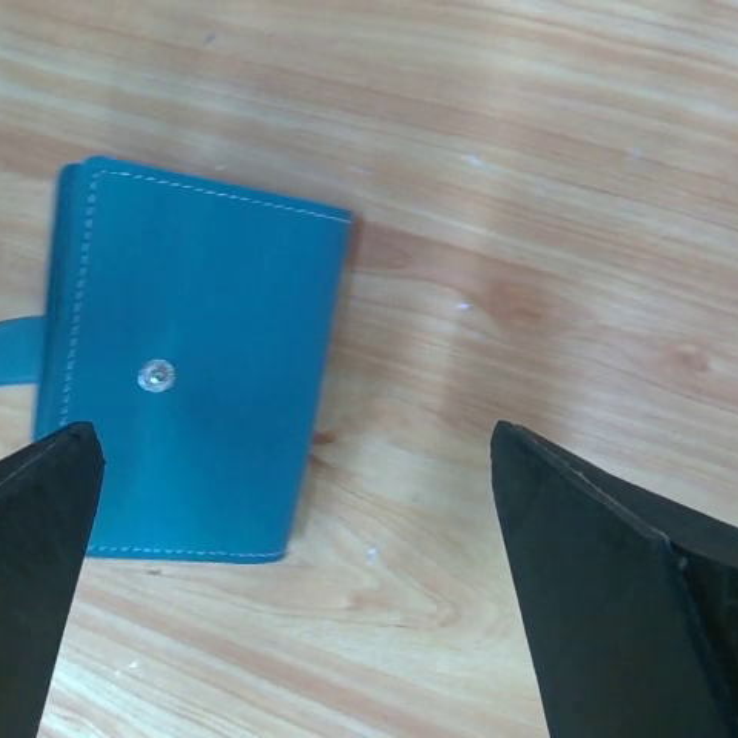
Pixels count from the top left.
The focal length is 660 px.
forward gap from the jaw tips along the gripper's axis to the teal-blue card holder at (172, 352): 0.030 m
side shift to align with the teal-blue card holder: 0.026 m to the left
